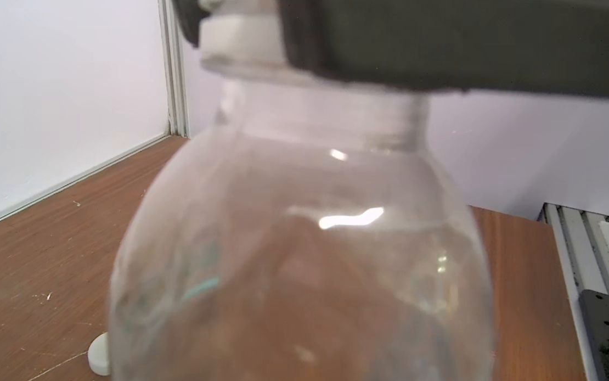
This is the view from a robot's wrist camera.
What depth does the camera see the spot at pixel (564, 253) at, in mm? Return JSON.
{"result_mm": 525}

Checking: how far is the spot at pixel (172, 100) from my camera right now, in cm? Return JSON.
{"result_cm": 75.6}

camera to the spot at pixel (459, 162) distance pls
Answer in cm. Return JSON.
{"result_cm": 62.6}

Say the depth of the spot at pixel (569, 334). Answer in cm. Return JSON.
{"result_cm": 41.4}

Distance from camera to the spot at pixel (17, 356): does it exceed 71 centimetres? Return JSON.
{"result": false}

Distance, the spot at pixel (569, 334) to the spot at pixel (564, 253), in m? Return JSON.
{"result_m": 0.142}

